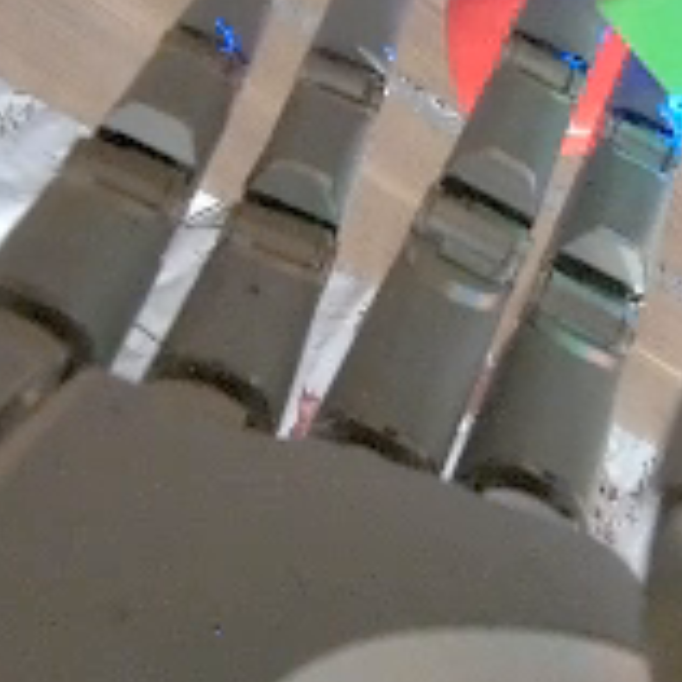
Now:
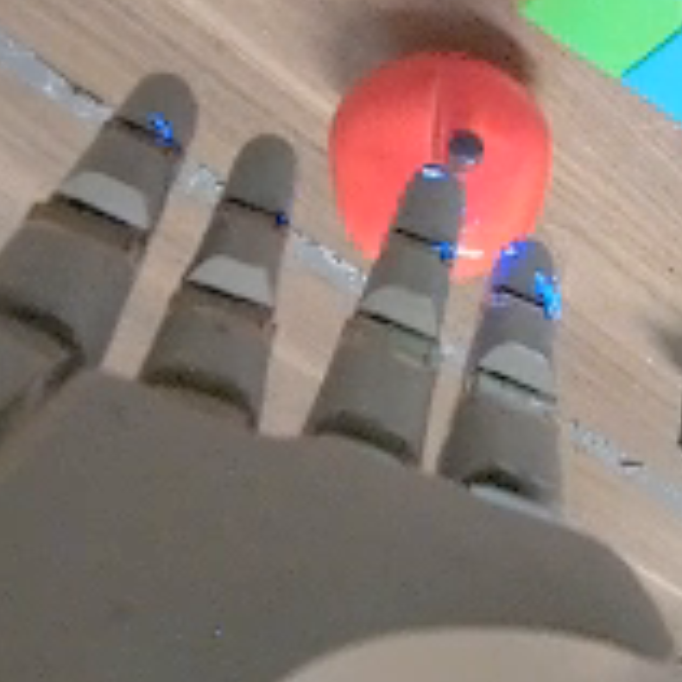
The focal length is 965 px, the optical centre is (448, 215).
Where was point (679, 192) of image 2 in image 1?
out of view
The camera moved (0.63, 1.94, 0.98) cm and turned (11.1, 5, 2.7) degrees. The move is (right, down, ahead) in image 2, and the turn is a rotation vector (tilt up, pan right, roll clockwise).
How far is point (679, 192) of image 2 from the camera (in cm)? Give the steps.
In image 1: out of view, so can't triangulate
Depth by eye ~ 29.0 cm
